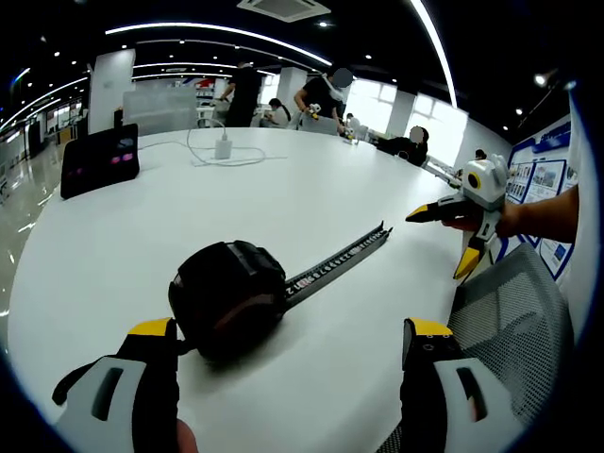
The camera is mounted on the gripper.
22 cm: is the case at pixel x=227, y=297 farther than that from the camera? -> no
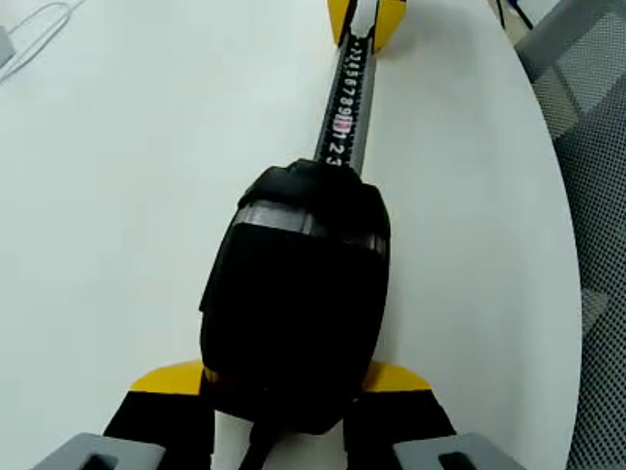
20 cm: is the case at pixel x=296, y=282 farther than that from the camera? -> no
